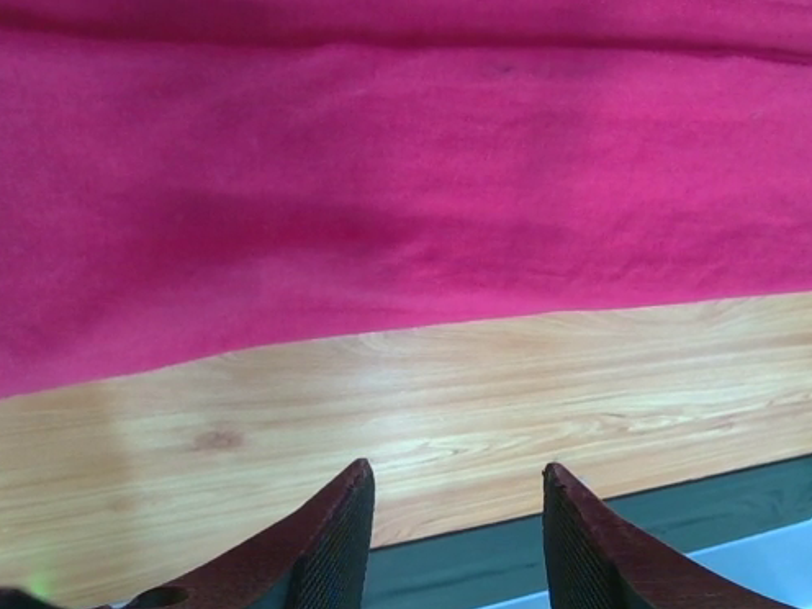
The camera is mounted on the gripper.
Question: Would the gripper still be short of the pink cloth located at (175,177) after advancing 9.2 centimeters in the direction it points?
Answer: no

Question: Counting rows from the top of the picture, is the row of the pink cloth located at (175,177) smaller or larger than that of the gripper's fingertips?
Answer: smaller

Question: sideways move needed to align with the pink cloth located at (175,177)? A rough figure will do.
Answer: left by 0.06 meters

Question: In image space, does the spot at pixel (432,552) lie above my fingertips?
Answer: no

